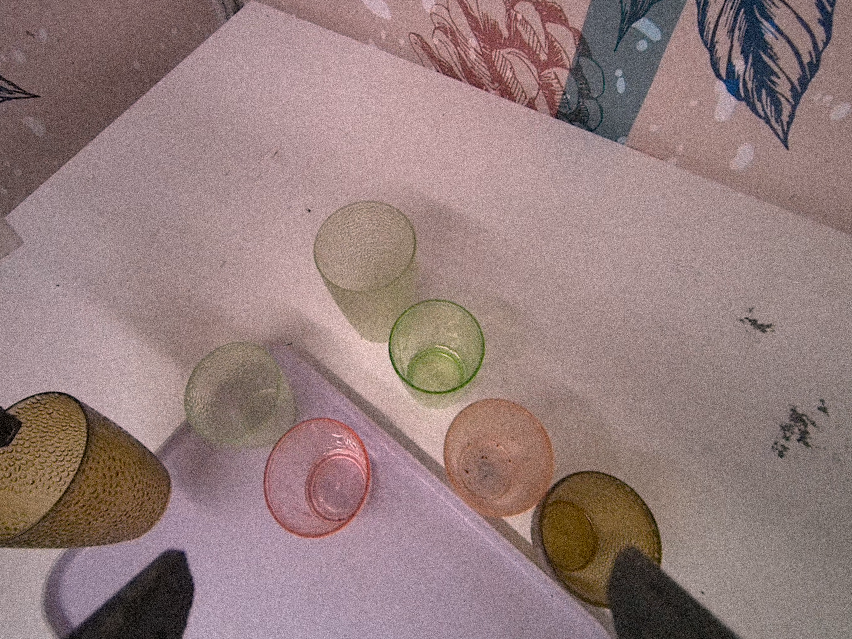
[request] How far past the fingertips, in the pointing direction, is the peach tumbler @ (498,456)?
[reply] 21.4cm
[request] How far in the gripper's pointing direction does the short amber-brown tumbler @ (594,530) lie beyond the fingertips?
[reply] 16.7cm
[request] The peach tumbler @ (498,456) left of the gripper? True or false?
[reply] False
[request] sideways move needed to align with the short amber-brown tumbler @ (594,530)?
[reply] 15.4cm to the right
